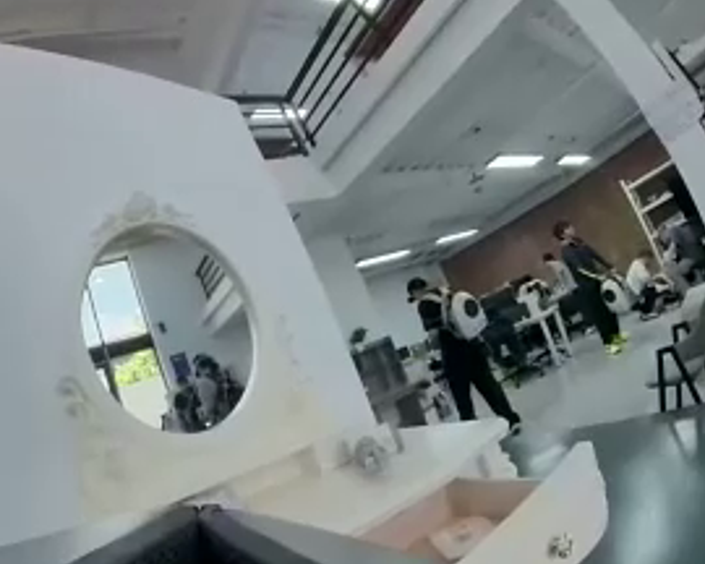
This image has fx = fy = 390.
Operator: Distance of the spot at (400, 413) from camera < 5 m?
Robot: Yes
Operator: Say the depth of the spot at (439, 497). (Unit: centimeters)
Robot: About 74.0 cm
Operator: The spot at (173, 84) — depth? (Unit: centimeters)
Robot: About 122.2 cm
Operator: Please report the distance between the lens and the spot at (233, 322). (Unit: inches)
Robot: About 39.7 in
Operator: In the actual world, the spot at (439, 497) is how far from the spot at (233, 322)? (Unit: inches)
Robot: About 25.2 in
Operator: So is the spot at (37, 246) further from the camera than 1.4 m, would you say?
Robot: No
